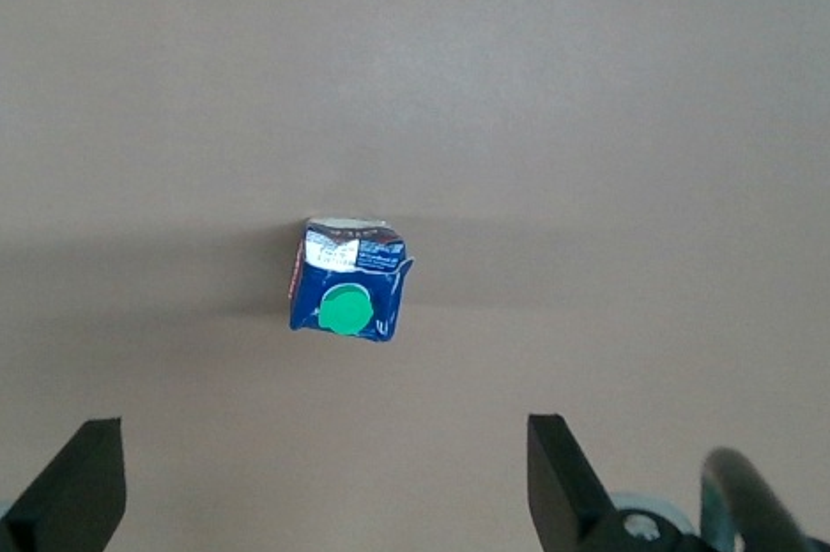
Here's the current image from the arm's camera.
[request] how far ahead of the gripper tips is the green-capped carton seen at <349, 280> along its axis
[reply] 26.8 cm from the fingertips.
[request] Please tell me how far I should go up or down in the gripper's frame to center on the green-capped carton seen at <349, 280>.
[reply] You'd move 3.6 cm down.
